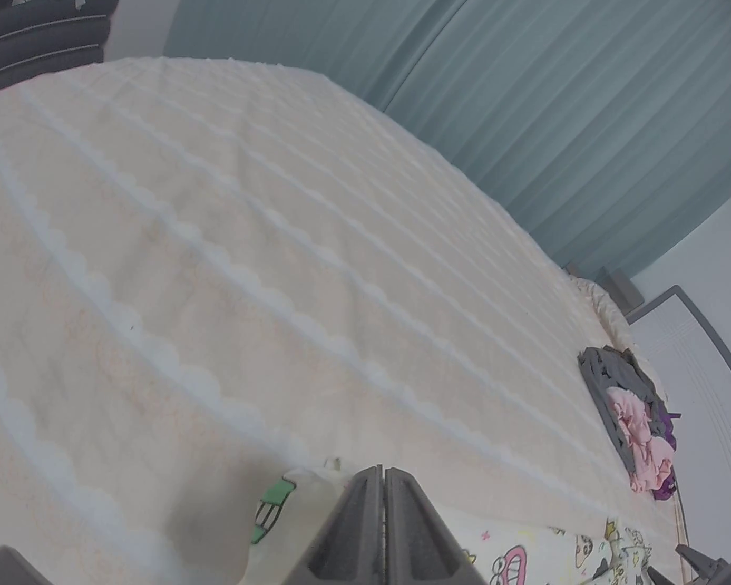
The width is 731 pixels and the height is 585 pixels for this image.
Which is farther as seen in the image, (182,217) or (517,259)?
(517,259)

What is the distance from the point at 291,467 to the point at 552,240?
1694 millimetres

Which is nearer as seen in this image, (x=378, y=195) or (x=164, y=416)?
(x=164, y=416)

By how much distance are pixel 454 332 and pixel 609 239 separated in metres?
1.699

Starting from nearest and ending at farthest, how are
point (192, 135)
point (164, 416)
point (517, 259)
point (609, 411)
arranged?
1. point (164, 416)
2. point (192, 135)
3. point (609, 411)
4. point (517, 259)

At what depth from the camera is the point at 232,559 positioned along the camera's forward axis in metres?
0.077

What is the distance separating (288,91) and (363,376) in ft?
2.289

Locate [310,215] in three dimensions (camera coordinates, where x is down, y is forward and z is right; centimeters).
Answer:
(-7.8, 27.5, -5.6)

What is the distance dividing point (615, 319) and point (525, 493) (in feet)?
3.684

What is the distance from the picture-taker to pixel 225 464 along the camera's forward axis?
0.107m

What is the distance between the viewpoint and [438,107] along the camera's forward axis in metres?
1.181

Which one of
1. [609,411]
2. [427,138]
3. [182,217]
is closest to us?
[182,217]

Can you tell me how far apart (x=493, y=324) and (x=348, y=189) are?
0.262 metres

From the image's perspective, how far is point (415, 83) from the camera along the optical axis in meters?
1.147

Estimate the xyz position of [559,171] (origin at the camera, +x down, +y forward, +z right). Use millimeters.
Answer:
(-644, 1154, 959)

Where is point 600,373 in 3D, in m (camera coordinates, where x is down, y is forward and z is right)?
(0.155, 0.442, 0.494)

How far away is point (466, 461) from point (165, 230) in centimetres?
28.2

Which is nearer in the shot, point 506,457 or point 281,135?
point 506,457

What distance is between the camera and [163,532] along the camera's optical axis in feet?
0.236

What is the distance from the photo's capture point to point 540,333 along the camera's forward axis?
42.6cm

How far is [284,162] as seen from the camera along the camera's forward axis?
0.323m

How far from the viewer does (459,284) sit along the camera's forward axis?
0.358 metres

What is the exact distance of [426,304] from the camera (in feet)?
0.924
